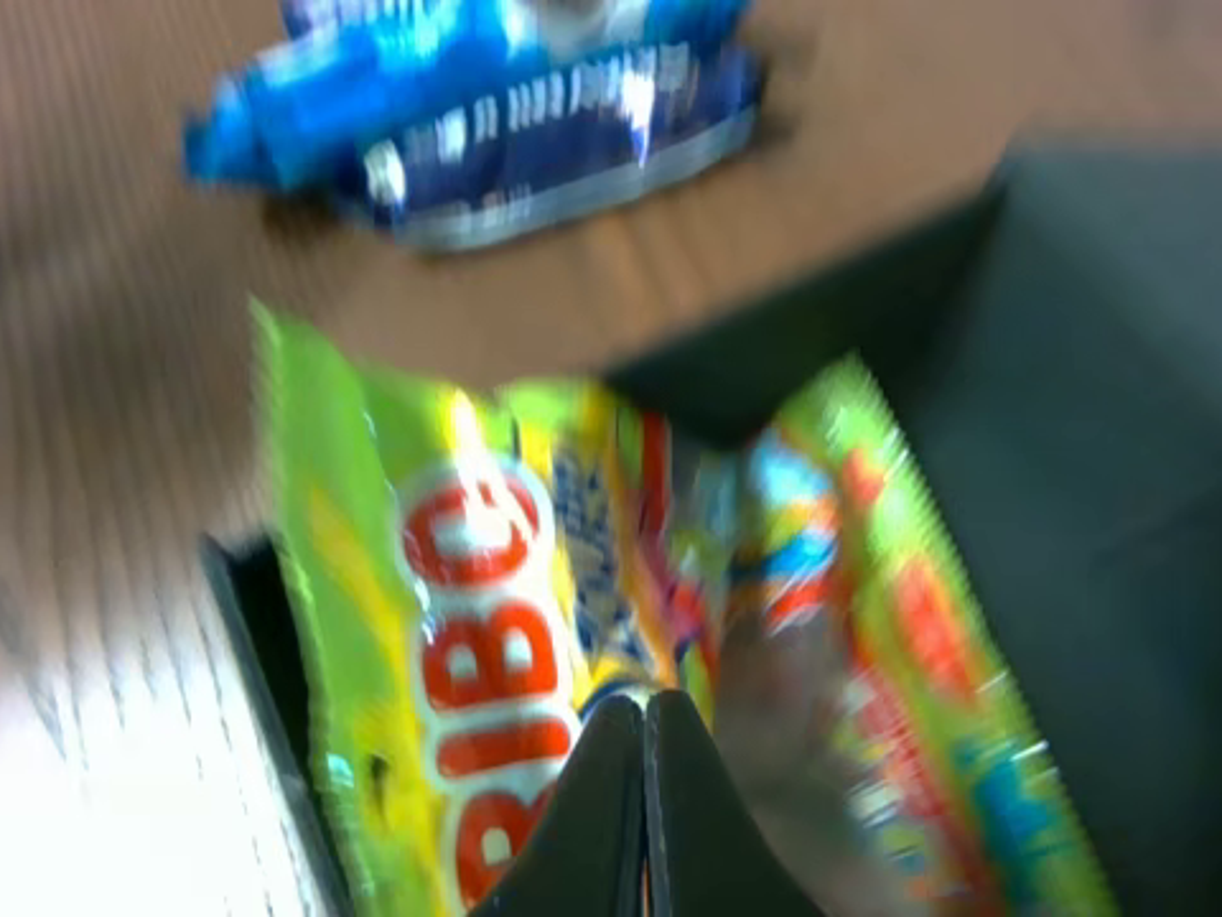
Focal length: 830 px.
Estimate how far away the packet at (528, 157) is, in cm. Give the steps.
Real span: about 13.4 cm
Endpoints: (362, 216), (761, 75)
Span in the image = sqrt((761 - 362)^2 + (216 - 75)^2) = 423 px
Distance = focal length * real span / span in the image = 830 * 13.4 / 423 = 26.3 cm
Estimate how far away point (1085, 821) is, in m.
0.192
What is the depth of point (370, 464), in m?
0.120
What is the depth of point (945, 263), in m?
0.184
